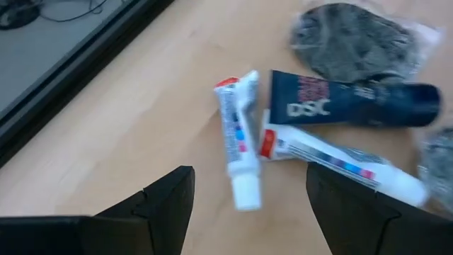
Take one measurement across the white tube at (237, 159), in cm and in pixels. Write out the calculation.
True span: about 9.0 cm
Endpoints: (236, 78), (239, 210)
Span in pixels = sqrt((239 - 236)^2 + (210 - 78)^2) = 132 px
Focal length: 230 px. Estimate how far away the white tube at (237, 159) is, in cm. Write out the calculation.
Distance from the camera = focal length * true span / span in pixels = 230 * 9.0 / 132 = 15.7 cm
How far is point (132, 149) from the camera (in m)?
0.170
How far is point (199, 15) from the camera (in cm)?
21.4
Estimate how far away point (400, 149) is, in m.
0.149
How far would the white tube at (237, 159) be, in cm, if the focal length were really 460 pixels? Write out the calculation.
Distance from the camera = focal length * true span / span in pixels = 460 * 9.0 / 132 = 31.4 cm
